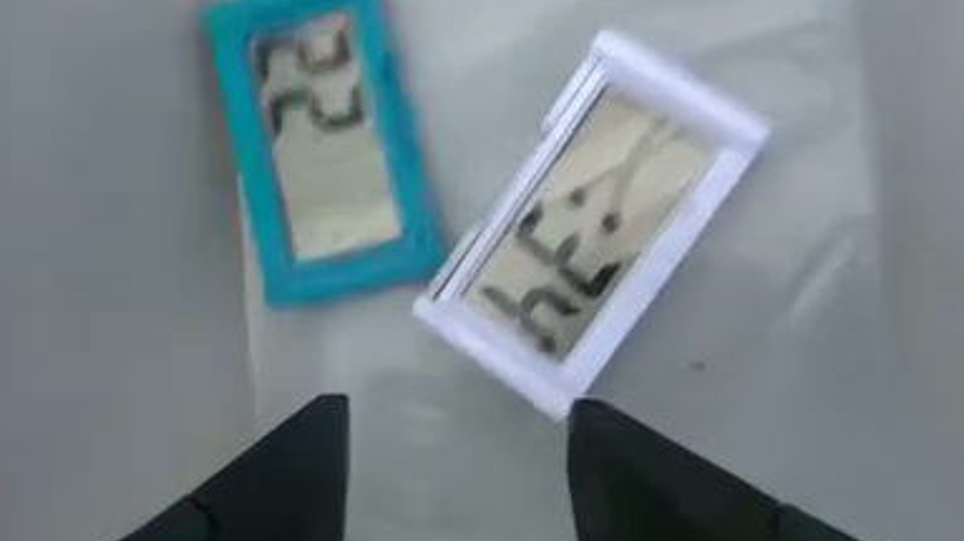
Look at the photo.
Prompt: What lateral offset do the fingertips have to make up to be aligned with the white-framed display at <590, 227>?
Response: right by 1.1 inches

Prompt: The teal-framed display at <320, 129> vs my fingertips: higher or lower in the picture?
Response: higher

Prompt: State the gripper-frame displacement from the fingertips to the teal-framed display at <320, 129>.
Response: left by 0.9 inches, up by 1.2 inches, forward by 2.6 inches

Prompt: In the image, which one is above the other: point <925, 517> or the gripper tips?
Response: the gripper tips

